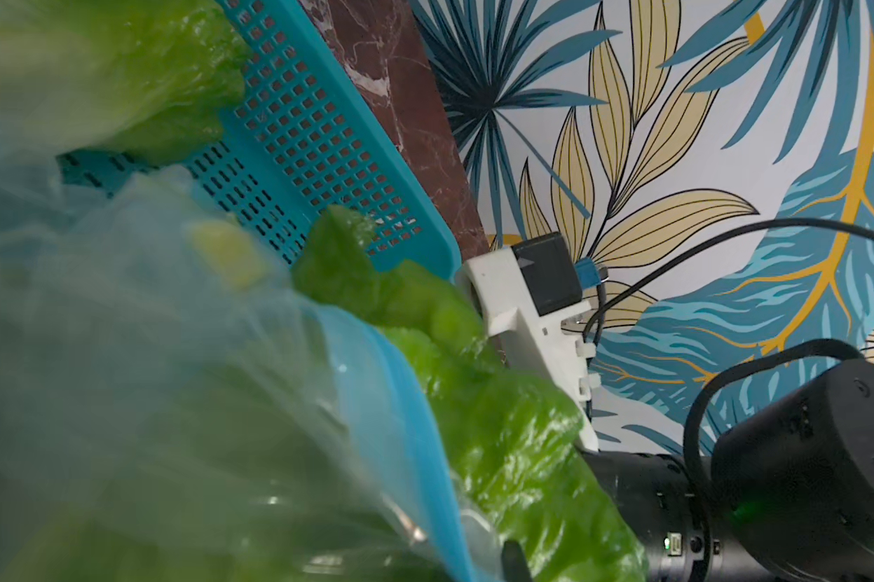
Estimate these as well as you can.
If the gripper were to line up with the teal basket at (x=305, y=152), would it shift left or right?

left

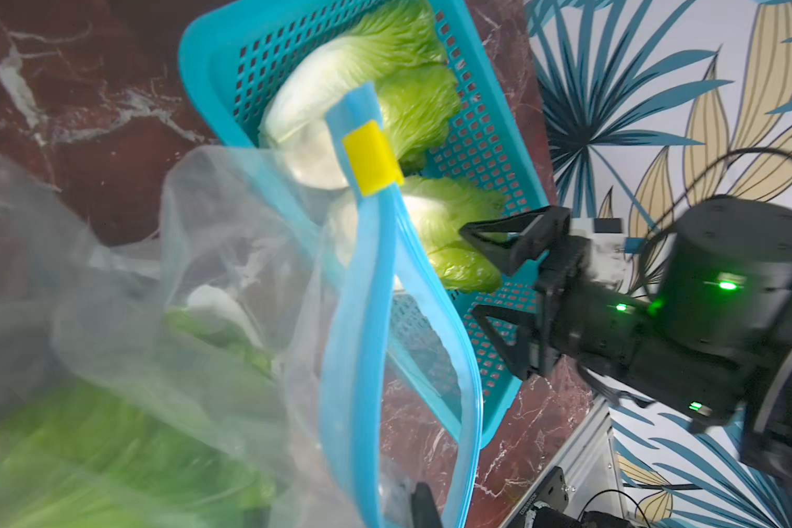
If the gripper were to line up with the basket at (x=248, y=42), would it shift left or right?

left

